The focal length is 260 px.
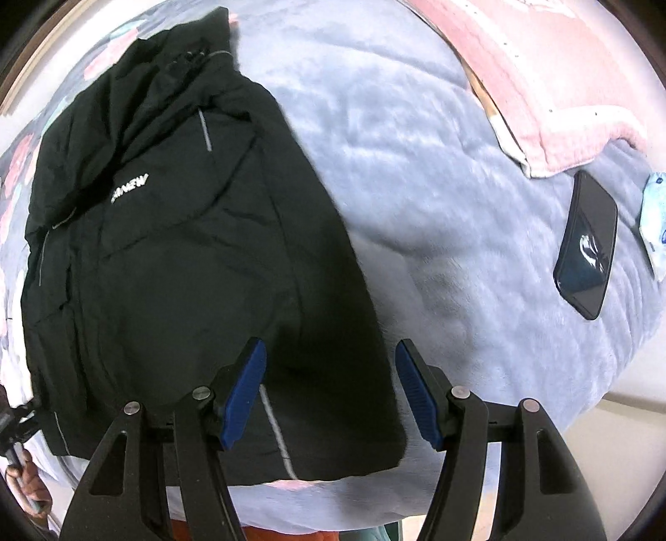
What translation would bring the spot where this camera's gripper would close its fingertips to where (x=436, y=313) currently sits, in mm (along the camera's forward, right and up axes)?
(16, 64, 15)

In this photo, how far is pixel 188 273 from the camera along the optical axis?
0.558 feet

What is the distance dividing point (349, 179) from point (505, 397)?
7.55 inches

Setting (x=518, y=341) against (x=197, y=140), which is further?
(x=197, y=140)

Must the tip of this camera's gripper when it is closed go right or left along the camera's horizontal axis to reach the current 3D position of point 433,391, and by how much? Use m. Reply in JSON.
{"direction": "right", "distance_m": 0.033}

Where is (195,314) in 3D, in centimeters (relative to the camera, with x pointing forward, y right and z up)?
(16.4, -9.4, -2.6)

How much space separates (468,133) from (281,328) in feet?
0.696

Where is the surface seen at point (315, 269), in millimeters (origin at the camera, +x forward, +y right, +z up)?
(152, -7, 5)

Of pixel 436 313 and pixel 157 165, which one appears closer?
pixel 436 313

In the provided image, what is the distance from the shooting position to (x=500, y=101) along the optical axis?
139 mm

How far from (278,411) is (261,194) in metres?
0.144

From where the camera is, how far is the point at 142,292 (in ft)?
0.570

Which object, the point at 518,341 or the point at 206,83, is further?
the point at 206,83

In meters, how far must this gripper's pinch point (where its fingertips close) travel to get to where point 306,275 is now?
0.046

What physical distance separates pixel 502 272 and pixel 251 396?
0.162 meters

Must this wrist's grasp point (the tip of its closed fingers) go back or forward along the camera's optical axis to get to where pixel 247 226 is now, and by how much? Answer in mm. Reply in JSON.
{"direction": "forward", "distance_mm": 41}

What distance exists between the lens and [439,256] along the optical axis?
15.3cm

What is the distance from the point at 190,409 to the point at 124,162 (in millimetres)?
282

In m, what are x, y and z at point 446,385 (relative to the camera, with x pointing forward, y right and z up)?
(0.078, 0.041, -0.038)

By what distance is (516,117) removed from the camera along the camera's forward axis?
0.444 feet

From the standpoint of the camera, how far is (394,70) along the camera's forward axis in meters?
0.190

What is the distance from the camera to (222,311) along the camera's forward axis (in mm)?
161

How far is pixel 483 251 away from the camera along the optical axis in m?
0.148

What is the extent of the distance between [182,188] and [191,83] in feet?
0.434

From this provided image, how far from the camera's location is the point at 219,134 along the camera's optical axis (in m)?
0.187
